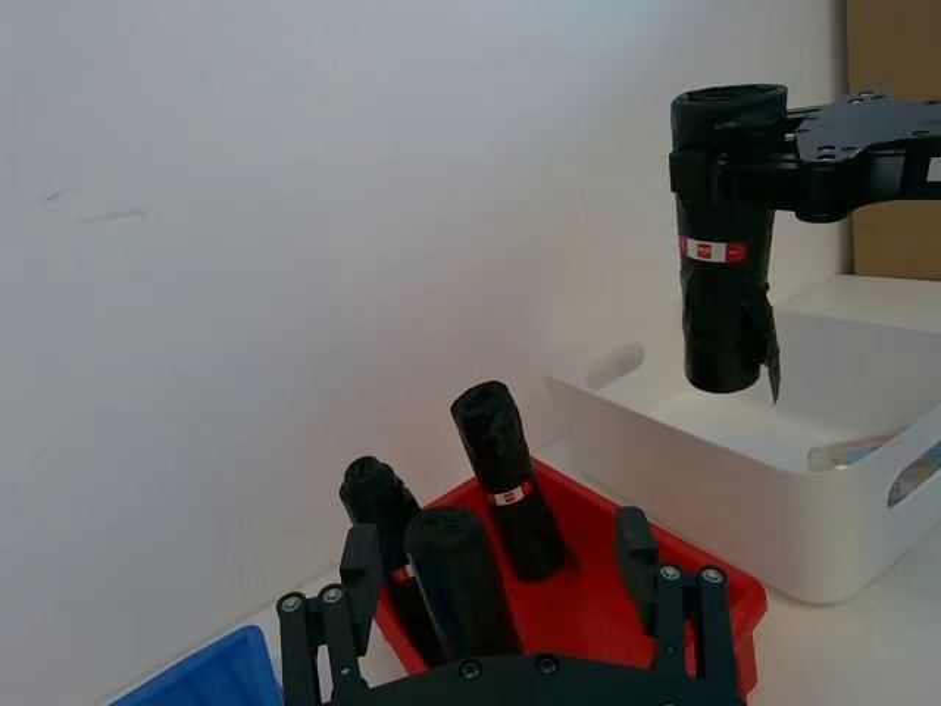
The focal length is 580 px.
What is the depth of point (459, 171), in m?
0.528
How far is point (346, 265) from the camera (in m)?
0.493
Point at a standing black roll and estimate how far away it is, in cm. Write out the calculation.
Pixel: (459, 580)
Opposite edges: (422, 596), (499, 572)
Size in the image = √((499 - 422)² + (596 - 572)²) = 81 px
True size ≈ 4.0 cm
Distance from the camera = focal length · true size / size in the image = 580 · 4.0 / 81 = 28.6 cm
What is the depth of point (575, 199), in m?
0.594
